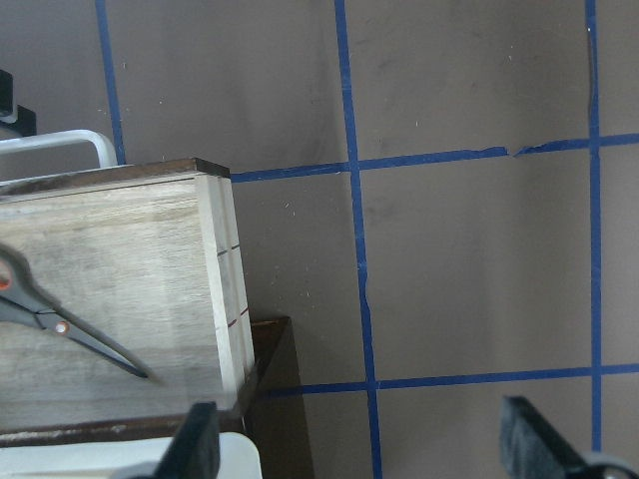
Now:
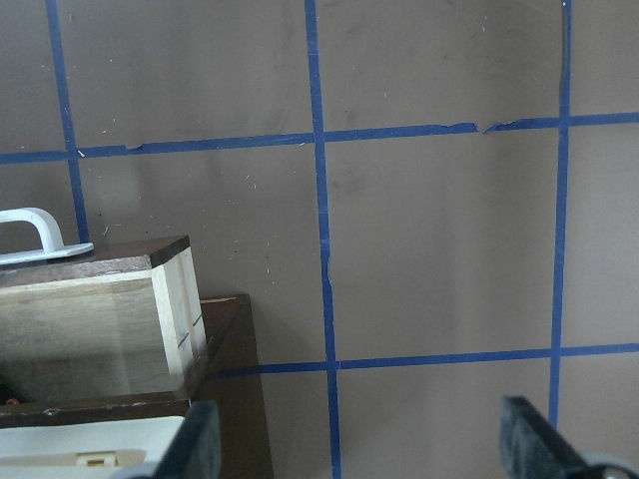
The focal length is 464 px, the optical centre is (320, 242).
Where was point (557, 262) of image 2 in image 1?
[594, 280]
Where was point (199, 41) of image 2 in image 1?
[240, 81]
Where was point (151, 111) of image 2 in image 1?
[197, 147]
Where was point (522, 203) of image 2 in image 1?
[556, 222]
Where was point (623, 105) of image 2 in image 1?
out of view
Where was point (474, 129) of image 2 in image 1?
[505, 152]
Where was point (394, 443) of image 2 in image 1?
[436, 462]
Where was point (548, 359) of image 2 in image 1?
[589, 378]
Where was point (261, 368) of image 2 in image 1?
[303, 389]
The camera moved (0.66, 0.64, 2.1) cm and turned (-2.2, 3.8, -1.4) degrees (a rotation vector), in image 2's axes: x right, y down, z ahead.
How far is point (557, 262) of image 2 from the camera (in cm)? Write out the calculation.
In image 1: (594, 280)
Lens distortion: small
Without the rotation = (594, 280) rotated by (2.2, -3.8, 1.4) degrees = (553, 267)
Disparity in y = 267 − 262 = 5 px, too small to triangulate
Depth by eye ≈ 47.1 cm
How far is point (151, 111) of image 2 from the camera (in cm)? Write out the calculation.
In image 1: (197, 147)
Lens distortion: small
Without the rotation = (197, 147) rotated by (2.2, -3.8, 1.4) degrees = (165, 123)
Disparity in x = 165 − 151 = 14 px
Pixels from centre = 165 − 320 = -155 px
Depth = (focal length × move right − pixels from centre × move ahead) ÷ disparity = (464 × 0.66 − (-155) × 2.1) ÷ 14 = (306.24 − (-325.5)) ÷ 14 = 631.74 ÷ 14 = 45.1 cm
